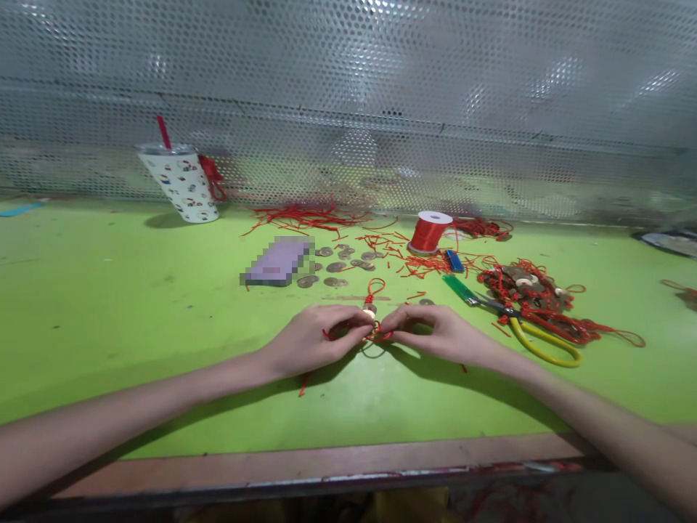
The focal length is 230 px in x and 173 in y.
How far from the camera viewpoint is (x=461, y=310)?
34.1 cm

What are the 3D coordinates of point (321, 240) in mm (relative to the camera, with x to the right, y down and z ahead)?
(-57, -61, 501)

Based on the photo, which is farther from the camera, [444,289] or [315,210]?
[315,210]

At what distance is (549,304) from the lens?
0.341 metres

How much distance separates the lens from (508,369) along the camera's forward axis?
0.666 ft

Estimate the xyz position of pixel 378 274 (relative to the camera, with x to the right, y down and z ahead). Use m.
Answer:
(0.055, 0.031, 0.411)

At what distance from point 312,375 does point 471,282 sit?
0.323 metres

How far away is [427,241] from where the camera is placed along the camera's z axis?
47.0 cm

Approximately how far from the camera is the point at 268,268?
1.335 feet

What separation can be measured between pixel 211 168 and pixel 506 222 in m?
0.770

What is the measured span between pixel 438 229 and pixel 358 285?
221mm

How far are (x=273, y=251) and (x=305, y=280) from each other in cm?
11.7

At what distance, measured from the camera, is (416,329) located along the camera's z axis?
302 millimetres

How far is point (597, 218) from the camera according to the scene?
0.709 m

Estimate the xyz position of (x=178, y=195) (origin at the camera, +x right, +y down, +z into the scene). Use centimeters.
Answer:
(-32.5, -17.0, 47.2)

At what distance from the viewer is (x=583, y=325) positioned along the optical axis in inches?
12.30

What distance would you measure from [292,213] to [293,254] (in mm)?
219

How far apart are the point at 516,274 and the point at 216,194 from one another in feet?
2.092

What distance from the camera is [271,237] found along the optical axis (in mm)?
494
